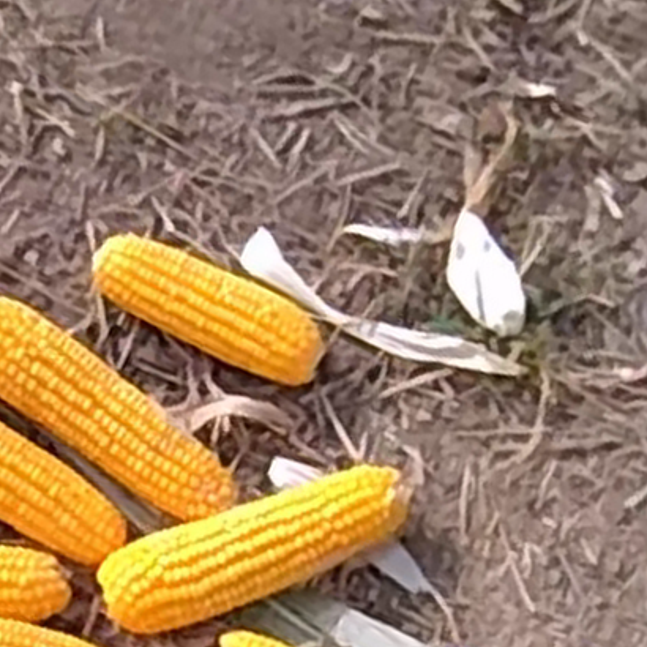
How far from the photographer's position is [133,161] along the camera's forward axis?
87.8 cm

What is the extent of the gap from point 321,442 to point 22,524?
7.77 inches

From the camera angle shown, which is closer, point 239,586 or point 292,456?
point 239,586

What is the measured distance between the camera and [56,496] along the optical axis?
743mm

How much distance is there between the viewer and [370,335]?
83.5cm

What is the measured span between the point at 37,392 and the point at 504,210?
0.353 meters

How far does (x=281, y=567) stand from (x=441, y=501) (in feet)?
0.397

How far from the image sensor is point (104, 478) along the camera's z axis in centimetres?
79.4

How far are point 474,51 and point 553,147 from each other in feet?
0.322

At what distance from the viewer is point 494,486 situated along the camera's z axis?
80.1 cm

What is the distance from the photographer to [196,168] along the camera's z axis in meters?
0.885

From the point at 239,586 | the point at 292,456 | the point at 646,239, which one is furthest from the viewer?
the point at 646,239

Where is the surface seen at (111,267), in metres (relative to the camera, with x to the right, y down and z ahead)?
(-0.134, -0.035, 0.804)

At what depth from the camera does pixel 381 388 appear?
0.832 meters

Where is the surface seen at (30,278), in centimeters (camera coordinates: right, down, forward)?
(-19.1, -2.9, 82.5)

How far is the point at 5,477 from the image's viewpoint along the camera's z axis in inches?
29.09

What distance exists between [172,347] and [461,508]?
213 mm

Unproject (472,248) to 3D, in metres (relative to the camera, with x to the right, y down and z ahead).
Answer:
(0.097, -0.048, 0.852)

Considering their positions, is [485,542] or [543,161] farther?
[543,161]

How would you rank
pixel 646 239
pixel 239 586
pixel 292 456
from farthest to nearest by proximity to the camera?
1. pixel 646 239
2. pixel 292 456
3. pixel 239 586

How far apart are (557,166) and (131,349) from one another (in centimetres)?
32.3

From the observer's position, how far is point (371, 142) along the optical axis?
911 mm
